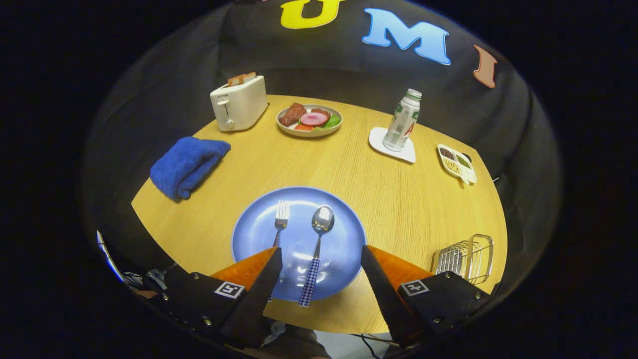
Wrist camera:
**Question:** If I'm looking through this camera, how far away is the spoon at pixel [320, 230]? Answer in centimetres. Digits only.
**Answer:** 24.6

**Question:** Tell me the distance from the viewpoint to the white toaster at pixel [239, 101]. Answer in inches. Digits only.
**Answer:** 13.3

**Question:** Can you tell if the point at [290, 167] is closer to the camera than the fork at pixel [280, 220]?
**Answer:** No.

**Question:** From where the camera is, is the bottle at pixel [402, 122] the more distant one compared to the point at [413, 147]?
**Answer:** No.

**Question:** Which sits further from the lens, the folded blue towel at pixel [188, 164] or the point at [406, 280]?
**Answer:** folded blue towel at pixel [188, 164]

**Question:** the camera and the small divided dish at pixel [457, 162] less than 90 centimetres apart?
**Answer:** Yes.

